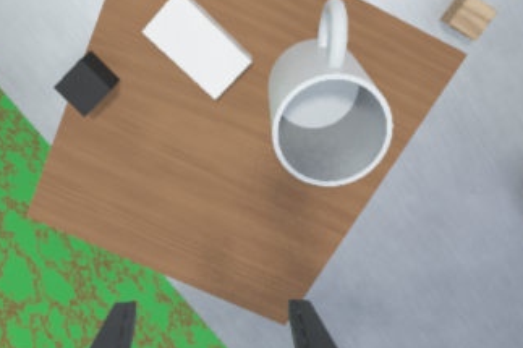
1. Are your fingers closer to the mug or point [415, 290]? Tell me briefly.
closer: the mug
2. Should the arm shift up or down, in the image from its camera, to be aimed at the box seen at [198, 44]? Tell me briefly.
Up in the wrist-cam view.
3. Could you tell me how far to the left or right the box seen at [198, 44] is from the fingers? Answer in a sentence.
It comes to 0.8 cm to the left.
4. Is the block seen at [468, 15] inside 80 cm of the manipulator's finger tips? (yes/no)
yes
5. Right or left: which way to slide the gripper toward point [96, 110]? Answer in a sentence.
For point [96, 110], it's left.
